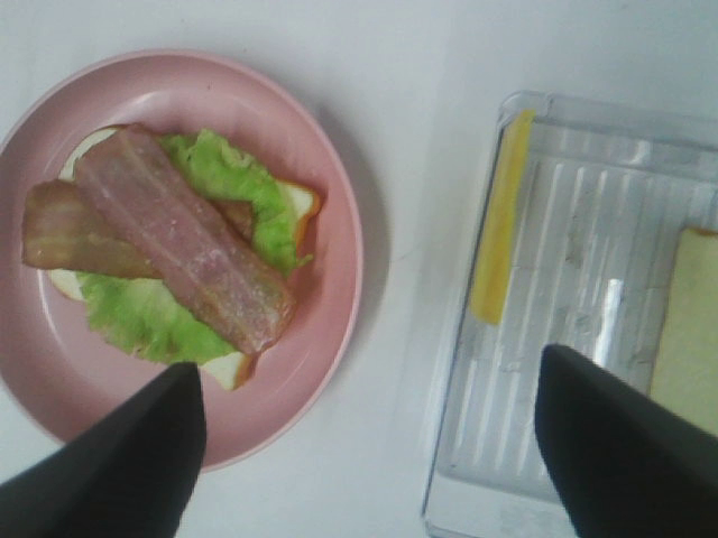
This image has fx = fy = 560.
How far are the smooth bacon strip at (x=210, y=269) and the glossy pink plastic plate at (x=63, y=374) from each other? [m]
0.112m
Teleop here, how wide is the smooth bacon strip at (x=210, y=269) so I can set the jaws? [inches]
1.7in
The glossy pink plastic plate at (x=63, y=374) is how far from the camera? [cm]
30.7cm
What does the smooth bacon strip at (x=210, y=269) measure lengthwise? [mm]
132mm
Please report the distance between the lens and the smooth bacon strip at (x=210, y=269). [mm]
271mm
